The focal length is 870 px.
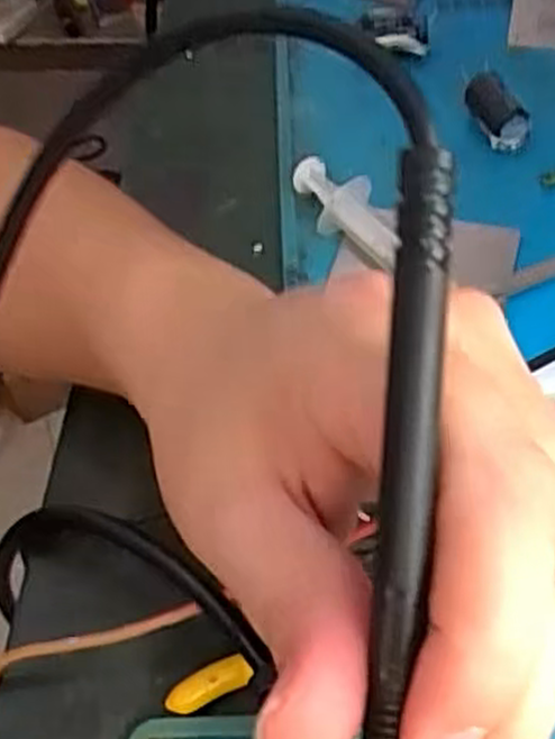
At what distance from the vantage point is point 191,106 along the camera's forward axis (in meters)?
0.46

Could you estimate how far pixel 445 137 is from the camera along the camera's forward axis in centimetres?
40.0

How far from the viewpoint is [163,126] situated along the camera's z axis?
18.15 inches

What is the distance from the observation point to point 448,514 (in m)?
0.12

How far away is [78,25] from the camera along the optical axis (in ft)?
3.17
